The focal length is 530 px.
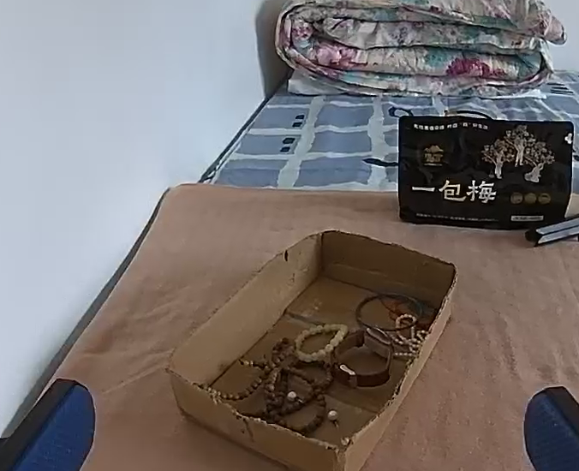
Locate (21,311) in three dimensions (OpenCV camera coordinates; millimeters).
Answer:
(-266, 75, 474)

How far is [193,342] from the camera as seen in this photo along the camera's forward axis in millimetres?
445

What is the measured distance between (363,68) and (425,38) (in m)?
0.179

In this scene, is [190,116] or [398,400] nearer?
[398,400]

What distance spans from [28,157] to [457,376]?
1.528 ft

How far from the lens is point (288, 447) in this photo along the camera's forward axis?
1.173 ft

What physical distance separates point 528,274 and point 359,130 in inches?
22.97

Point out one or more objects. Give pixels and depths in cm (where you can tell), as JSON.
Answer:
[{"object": "folded floral quilt", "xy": [413, 37], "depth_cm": 124.6}, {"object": "open cardboard box", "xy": [217, 332], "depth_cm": 47.1}, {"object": "black snack bag", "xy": [484, 171], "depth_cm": 65.6}, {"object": "brown band", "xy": [364, 371]}, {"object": "pale bead bracelet", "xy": [321, 341]}]

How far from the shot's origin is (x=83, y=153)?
575 millimetres

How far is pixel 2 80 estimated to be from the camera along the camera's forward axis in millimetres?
425

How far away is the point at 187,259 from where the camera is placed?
2.174 feet

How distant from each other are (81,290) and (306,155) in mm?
536

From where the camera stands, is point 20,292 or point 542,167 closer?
point 20,292

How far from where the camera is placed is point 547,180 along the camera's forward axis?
637mm

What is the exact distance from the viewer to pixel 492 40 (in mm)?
1202

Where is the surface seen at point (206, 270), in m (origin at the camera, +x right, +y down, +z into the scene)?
(-0.101, 0.042, 0.644)

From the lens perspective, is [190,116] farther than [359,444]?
Yes

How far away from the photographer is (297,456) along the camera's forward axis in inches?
14.17
